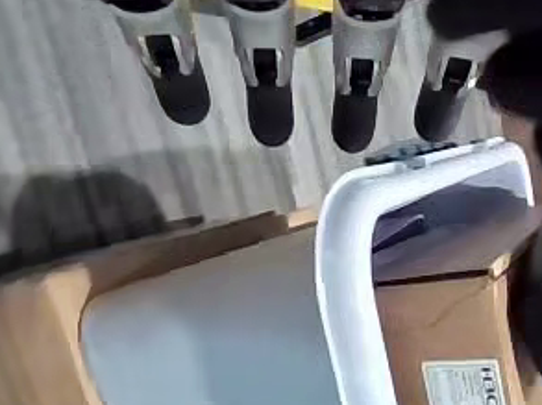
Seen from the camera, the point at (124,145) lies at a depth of 68.6 cm.
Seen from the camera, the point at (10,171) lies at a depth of 57.8 cm.
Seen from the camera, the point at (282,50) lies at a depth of 16.2 cm.
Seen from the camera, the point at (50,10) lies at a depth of 63.5 cm.
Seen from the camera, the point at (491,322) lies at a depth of 27.8 cm.
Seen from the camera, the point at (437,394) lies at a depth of 29.6 cm.
